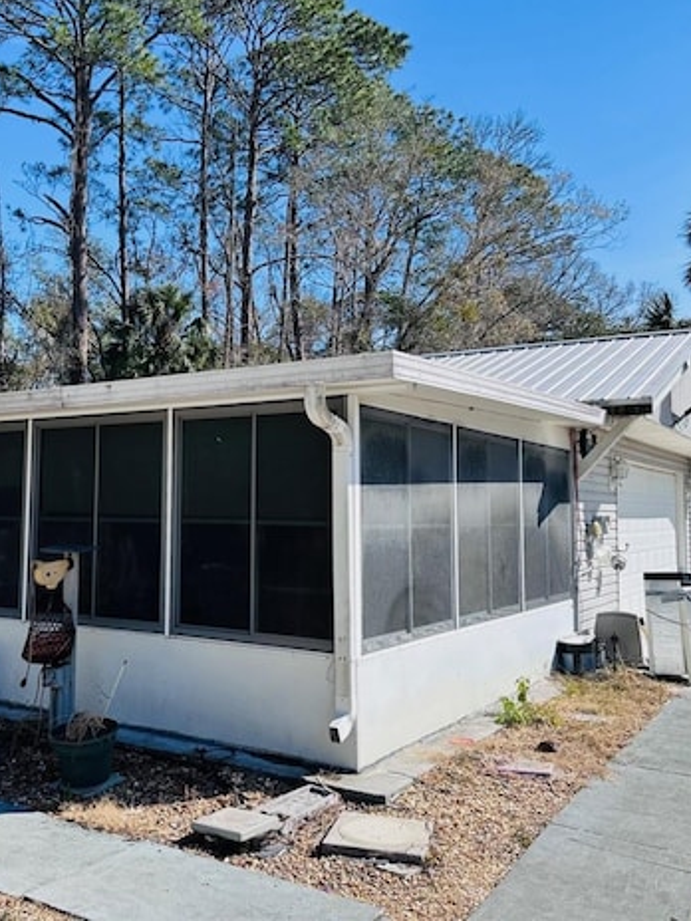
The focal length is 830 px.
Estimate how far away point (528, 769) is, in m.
5.020
